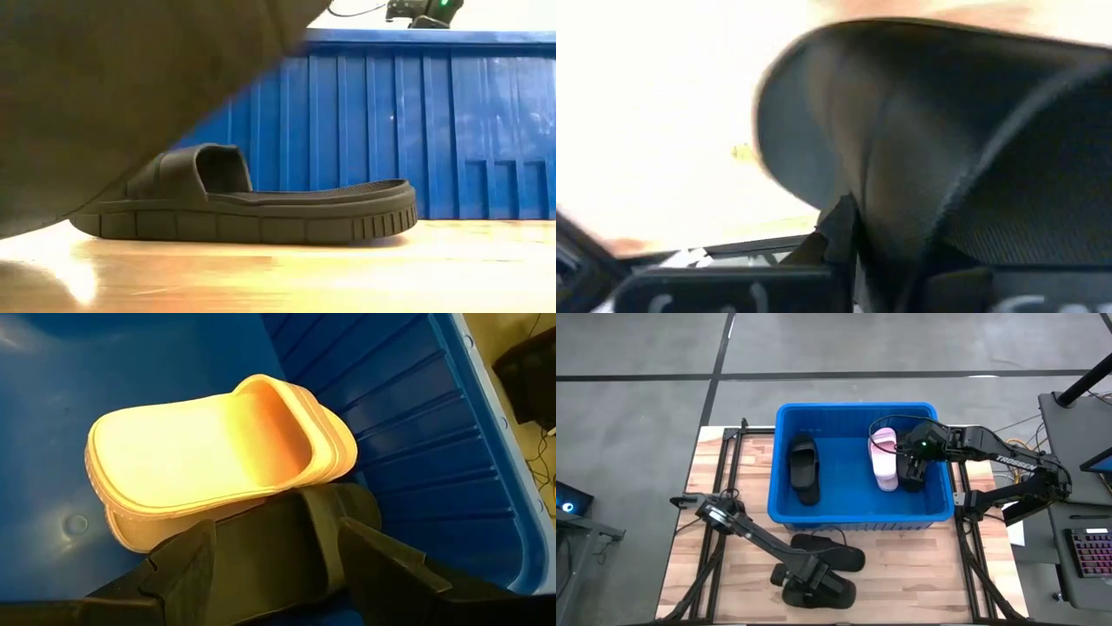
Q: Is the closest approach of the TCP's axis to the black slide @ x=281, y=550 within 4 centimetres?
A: no
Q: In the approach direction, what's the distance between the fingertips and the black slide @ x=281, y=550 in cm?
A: 12.0
